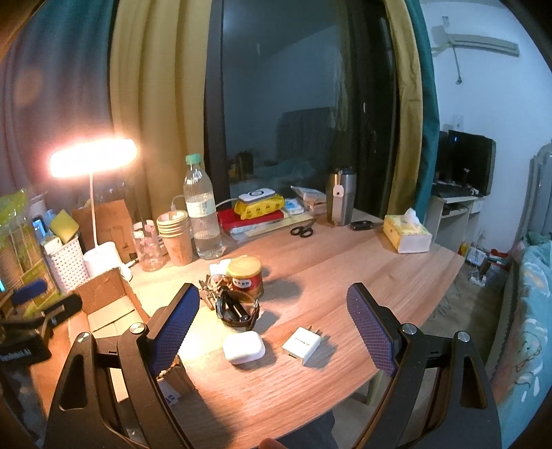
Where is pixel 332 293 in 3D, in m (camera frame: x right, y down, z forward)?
(0.104, 0.117, 0.349)

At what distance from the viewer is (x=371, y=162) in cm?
107.0

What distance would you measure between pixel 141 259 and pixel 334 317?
0.412m

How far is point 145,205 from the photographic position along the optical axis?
541 mm

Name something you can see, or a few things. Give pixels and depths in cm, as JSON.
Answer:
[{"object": "white case", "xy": [243, 346], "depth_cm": 23.8}]

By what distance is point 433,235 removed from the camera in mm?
967

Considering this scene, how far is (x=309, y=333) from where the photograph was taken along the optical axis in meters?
0.254

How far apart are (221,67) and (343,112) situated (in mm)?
757

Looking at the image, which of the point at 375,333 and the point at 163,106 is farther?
the point at 163,106

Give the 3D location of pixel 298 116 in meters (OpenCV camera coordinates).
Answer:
(0.114, -0.477, 0.840)

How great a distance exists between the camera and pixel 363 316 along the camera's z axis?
0.087 meters

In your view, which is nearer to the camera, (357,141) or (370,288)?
(370,288)

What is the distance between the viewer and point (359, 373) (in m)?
0.203

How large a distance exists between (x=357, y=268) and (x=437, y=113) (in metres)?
0.991

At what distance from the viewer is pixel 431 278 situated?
337 mm

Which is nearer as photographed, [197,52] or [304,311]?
[304,311]

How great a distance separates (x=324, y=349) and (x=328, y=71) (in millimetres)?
1183

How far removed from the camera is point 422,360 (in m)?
0.047
